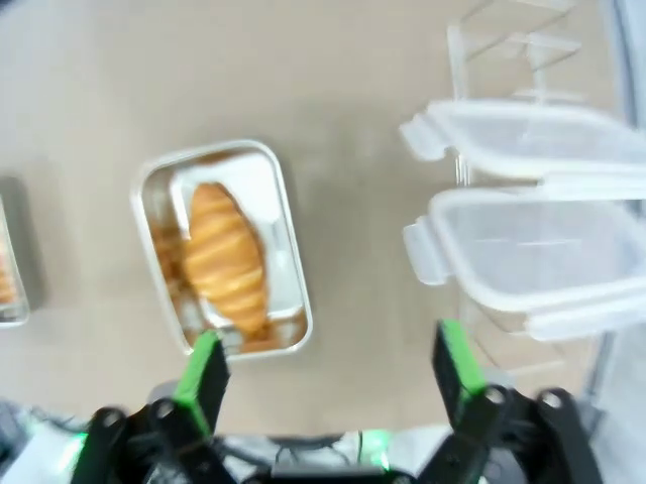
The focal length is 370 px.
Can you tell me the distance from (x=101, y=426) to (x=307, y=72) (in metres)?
0.306

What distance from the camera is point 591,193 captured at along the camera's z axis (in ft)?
0.525

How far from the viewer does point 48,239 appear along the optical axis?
0.351m

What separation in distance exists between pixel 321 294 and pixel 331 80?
203 millimetres

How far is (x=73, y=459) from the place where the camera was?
22.90 inches

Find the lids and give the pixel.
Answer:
(525, 136)

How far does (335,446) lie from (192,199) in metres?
0.494

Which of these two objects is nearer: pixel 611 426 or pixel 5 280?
pixel 5 280

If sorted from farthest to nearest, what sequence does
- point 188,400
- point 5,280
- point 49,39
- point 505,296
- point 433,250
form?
1. point 5,280
2. point 49,39
3. point 433,250
4. point 505,296
5. point 188,400

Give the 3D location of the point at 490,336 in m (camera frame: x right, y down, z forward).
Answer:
(0.184, 0.094, 0.369)

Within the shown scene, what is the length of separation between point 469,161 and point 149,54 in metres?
0.306

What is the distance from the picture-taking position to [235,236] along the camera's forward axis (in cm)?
31.8

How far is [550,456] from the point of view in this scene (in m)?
0.070

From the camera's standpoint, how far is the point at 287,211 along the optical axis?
33.0cm

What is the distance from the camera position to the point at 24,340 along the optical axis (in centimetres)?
39.4

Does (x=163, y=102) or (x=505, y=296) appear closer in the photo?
(x=505, y=296)

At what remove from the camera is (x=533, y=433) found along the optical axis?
0.265ft

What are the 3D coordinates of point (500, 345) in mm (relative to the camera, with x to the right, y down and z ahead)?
(199, 107, 372)
